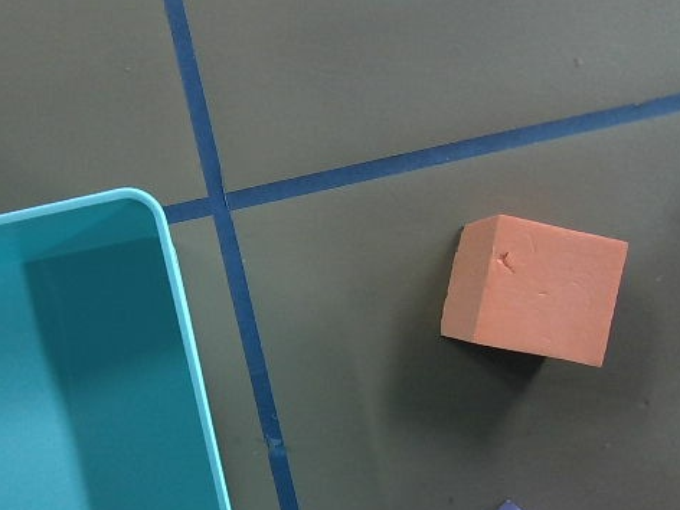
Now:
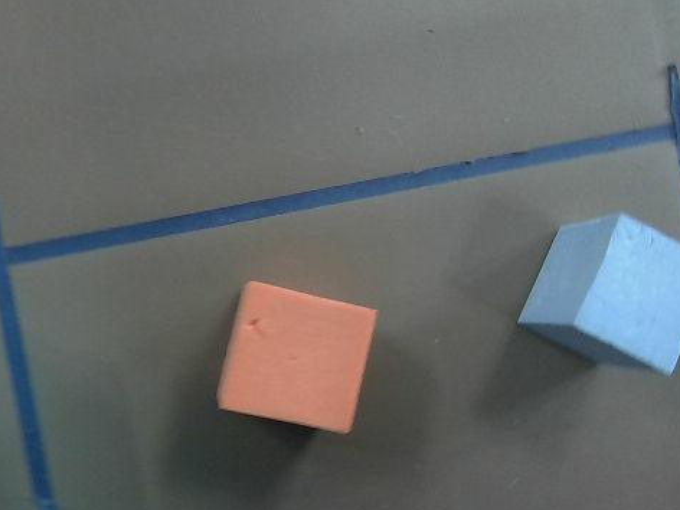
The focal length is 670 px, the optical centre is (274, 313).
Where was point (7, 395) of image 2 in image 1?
[235, 338]
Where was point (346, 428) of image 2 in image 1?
[599, 362]
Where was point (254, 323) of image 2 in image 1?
[504, 256]
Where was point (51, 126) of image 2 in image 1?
[270, 70]
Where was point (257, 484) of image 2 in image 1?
[478, 425]
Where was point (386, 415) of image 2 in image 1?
[608, 355]
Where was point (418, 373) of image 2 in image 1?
[640, 312]
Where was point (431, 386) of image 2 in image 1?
[654, 325]
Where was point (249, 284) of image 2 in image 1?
[496, 218]
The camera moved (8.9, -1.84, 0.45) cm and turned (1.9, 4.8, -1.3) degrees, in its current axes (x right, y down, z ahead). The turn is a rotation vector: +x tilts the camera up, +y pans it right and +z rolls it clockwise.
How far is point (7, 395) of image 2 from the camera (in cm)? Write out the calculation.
Match in image 1: (235, 338)
Lens distortion: small
Corrected for the turn = (235, 338) rotated by (-1.9, -4.8, 1.3) degrees = (177, 359)
Parallax in x = 177 - 7 = 170 px
Pixels from centre = 177 - 274 = -97 px
Depth = (focal length * move right - pixels from centre * move ahead) / parallax = (670 * 8.9 - (-97) * 0.45) / 170 = (5963 - (-43.65)) / 170 = 6006.65 / 170 = 35.3 cm
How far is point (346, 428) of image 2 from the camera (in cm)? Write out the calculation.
Match in image 1: (599, 362)
Lens distortion: small
Corrected for the turn = (599, 362) rotated by (-1.9, -4.8, 1.3) degrees = (532, 389)
Parallax in x = 532 - 346 = 186 px
Pixels from centre = 532 - 274 = 258 px
Depth = (focal length * move right - pixels from centre * move ahead) / parallax = (670 * 8.9 - 258 * 0.45) / 186 = (5963 - 116.1) / 186 = 5846.9 / 186 = 31.4 cm
